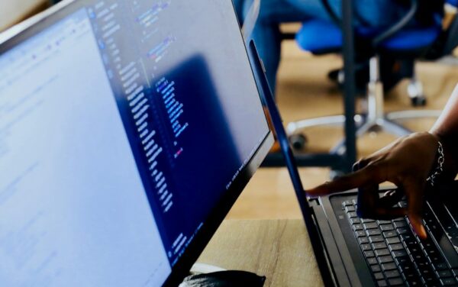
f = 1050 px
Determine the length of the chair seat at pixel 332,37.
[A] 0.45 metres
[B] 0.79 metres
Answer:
[A] 0.45 metres
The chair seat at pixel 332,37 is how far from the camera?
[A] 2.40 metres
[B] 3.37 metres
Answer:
[B] 3.37 metres
